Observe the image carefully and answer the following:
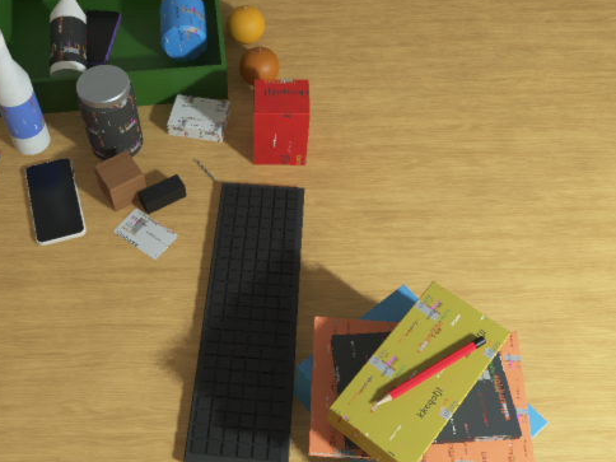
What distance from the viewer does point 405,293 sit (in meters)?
0.945

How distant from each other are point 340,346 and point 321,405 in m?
0.073

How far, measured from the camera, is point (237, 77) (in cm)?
127.4

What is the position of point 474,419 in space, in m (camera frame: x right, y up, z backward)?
(0.184, -0.210, -0.832)

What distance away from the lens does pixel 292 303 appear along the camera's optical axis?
1018 mm

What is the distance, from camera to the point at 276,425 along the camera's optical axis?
0.918 metres

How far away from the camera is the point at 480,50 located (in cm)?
134.1

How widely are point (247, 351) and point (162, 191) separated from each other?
0.952ft

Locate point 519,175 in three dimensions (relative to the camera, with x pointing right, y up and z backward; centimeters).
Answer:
(33.4, 8.9, -118.6)

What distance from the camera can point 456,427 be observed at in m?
0.826

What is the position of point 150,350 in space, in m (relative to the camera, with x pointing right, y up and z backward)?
(-0.215, -0.164, -0.980)

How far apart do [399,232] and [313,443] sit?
1.308ft

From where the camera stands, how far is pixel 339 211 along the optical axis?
1126 mm

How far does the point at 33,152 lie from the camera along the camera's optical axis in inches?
45.25

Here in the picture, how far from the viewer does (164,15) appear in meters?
1.249

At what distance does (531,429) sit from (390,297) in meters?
0.222
